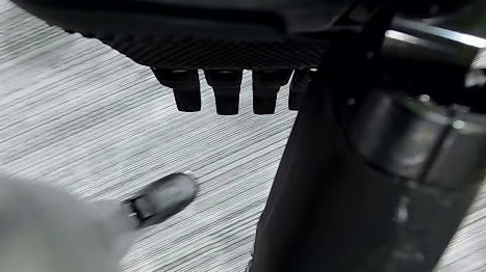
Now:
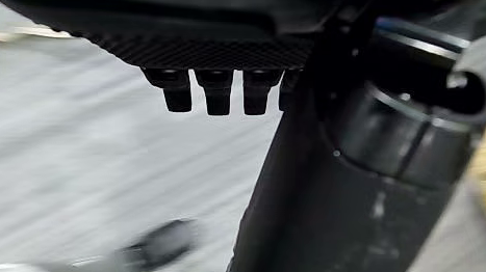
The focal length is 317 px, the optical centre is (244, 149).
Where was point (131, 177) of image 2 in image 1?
[196, 155]
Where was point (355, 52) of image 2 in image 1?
on the gripper
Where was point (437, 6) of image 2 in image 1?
on the gripper
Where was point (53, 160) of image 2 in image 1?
[123, 134]
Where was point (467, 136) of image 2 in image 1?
on the gripper
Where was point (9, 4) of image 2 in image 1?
on the gripper
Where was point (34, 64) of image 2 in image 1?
hidden
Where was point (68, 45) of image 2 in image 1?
hidden
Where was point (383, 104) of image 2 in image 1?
on the gripper
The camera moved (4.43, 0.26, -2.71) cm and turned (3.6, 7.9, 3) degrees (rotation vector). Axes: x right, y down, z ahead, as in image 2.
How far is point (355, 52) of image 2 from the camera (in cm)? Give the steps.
Same point in image 1: it moves with the camera, so can't triangulate
Estimated depth: about 5.5 cm
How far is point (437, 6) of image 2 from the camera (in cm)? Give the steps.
Same point in image 1: it moves with the camera, so can't triangulate
Estimated depth: about 5.1 cm
